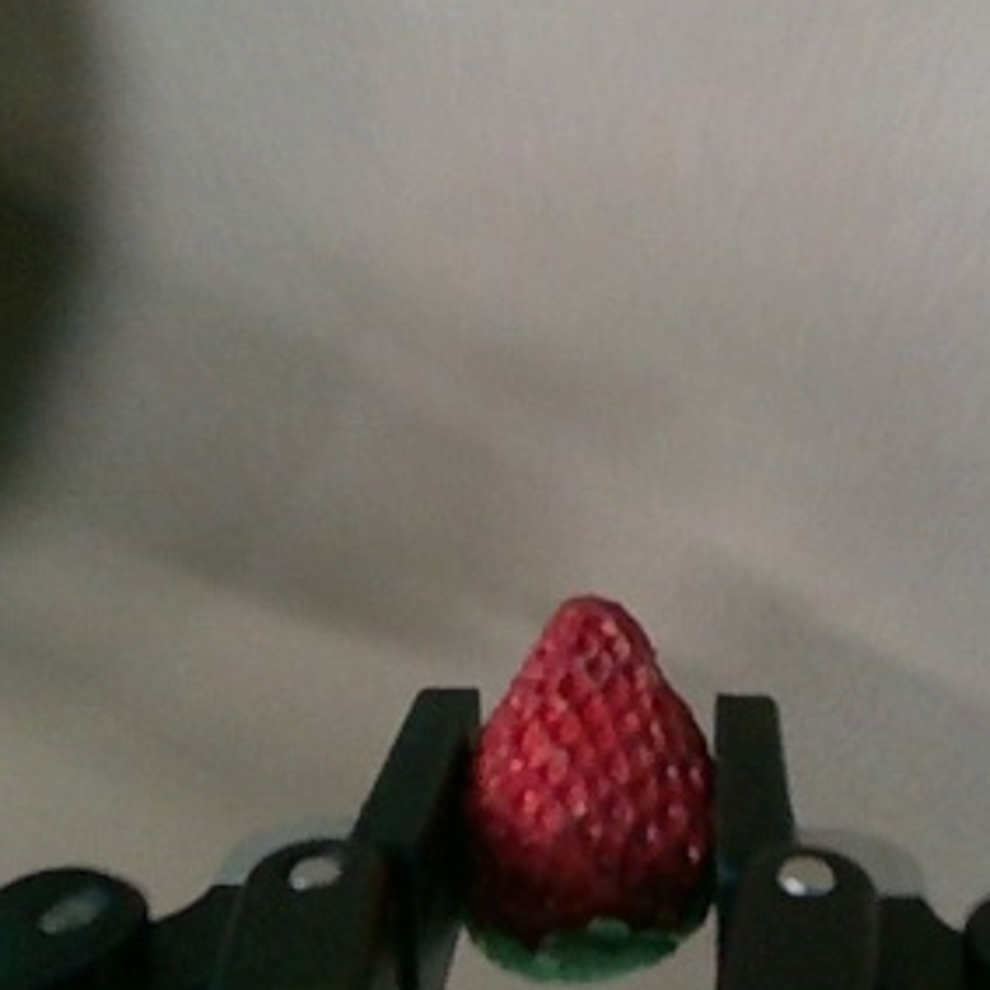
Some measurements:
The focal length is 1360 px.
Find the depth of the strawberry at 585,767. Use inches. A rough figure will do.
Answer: 5 inches
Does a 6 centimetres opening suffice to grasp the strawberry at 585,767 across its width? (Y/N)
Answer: Y
